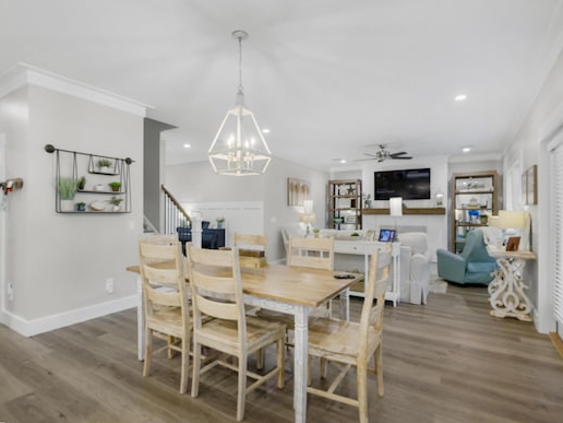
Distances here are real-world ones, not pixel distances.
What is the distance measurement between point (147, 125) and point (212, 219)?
134 inches

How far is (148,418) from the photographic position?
1987mm

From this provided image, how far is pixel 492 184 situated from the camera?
26.7 feet

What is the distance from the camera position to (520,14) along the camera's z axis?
242 cm

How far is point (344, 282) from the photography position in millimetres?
2260

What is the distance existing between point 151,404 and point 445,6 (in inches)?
133

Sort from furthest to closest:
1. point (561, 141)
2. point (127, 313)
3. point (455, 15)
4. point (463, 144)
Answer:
point (463, 144) → point (127, 313) → point (561, 141) → point (455, 15)

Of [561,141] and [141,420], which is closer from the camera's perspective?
[141,420]

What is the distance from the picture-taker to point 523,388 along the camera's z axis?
2.34 meters

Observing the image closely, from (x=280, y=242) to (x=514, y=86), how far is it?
556 centimetres

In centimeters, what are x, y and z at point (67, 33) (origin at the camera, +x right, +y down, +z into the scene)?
(-171, -142, 260)

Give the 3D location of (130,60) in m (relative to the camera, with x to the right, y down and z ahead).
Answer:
(-1.42, -1.41, 3.05)

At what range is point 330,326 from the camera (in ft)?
7.43

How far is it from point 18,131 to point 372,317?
389cm

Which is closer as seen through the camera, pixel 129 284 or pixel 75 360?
pixel 75 360

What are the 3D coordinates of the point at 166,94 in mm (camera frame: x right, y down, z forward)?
(-1385, -1400, 3912)

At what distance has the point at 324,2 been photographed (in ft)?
7.39

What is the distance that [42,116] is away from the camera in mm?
3330

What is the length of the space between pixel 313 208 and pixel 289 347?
740cm

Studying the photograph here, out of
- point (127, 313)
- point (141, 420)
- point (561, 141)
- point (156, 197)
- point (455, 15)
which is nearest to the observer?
point (141, 420)

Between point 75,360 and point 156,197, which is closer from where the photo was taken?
point 75,360

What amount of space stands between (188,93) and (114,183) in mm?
1390

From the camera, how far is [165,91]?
150 inches
